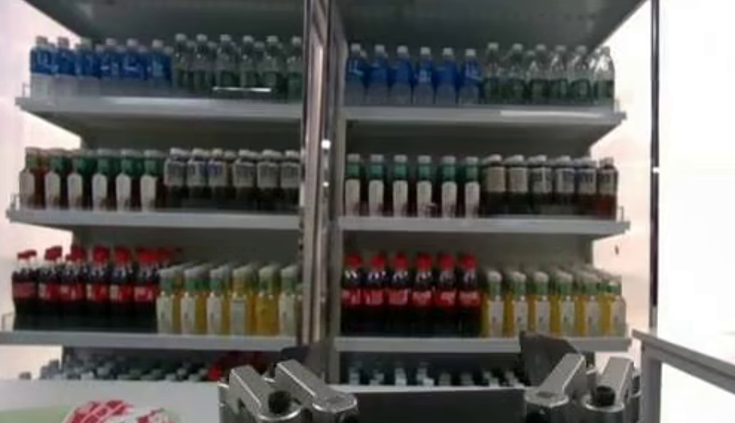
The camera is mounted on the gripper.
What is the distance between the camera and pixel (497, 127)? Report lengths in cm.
158
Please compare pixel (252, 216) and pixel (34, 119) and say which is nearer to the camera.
pixel (252, 216)
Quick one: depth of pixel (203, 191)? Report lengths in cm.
155
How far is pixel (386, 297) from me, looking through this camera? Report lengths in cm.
146
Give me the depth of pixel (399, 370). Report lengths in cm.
153
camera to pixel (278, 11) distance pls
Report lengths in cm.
168
